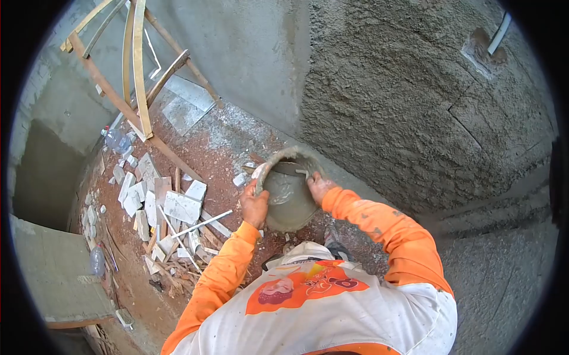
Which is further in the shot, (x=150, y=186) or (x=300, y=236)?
(x=150, y=186)

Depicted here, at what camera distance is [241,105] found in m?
1.692

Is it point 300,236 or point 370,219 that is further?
point 300,236

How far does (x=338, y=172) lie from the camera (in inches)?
55.89

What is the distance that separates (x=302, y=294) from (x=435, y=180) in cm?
93.6

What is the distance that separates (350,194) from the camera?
44.0 cm

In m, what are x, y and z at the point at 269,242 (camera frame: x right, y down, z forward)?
(-0.132, 0.443, 1.295)

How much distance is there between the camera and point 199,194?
1358 mm

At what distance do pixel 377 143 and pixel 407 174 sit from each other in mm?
267

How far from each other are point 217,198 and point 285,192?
3.263ft

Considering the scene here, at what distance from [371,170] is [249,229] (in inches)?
40.07

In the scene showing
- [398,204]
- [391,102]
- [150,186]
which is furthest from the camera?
[150,186]

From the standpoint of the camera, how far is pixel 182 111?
179.9 cm

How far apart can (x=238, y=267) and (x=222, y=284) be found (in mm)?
60

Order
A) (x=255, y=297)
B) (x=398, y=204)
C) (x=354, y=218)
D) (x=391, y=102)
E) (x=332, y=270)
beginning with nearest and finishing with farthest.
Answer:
(x=255, y=297) < (x=332, y=270) < (x=354, y=218) < (x=391, y=102) < (x=398, y=204)

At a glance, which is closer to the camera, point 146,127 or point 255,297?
point 255,297

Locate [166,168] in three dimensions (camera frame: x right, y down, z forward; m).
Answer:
(-1.268, -0.149, 1.613)

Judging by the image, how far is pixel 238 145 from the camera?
1.625 m

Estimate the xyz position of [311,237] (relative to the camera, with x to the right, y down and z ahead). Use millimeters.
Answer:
(186, 417, 1331)

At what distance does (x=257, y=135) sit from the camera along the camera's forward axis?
1.626 meters

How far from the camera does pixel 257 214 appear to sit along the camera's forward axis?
41.3 centimetres

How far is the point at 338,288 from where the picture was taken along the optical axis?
0.218 m

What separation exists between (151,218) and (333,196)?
1.706 meters
